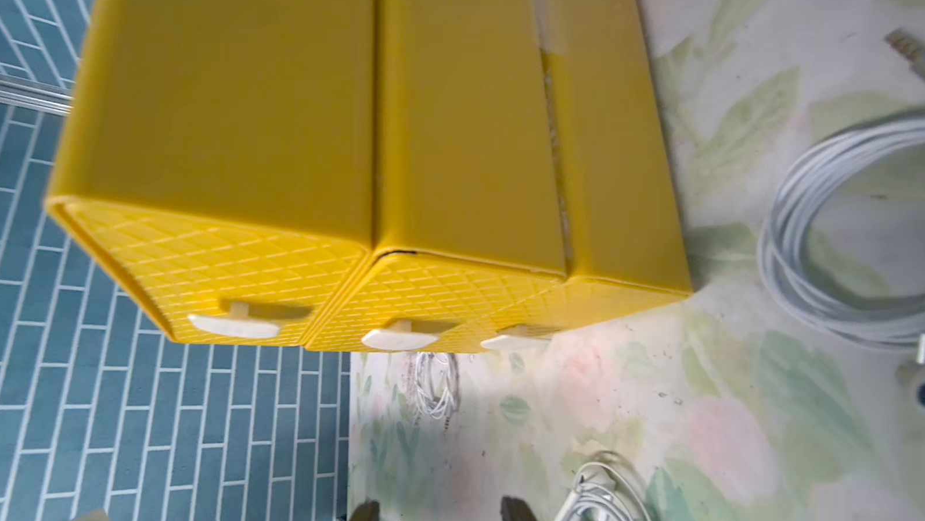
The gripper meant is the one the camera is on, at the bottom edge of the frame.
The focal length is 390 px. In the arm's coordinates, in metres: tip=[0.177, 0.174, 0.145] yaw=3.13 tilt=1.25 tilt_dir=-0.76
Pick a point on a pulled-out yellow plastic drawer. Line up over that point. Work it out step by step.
Pulled-out yellow plastic drawer: pixel (213, 184)
Spot straight below the gripper: (762, 476)
Gap right in the image: about -0.012 m
Gap up in the image: about 0.076 m
Image right, in the arm's axes = (cos(yaw), sin(yaw)) = (cos(3.13), sin(3.13)) = (-1.000, 0.012)
Image up, in the arm's axes = (-sin(yaw), cos(yaw)) = (-0.012, -1.000)
Move = gap right * image right + gap up * image up = -0.012 * (-1.000, 0.012) + 0.076 * (-0.012, -1.000) = (0.011, -0.076) m
Goal = tip + move = (0.177, 0.174) + (0.011, -0.076) = (0.188, 0.098) m
Length of the move = sqrt(0.011^2 + (-0.076)^2) = 0.077 m
Already lined up (within 0.02 m)? 0.077 >= 0.02, so no
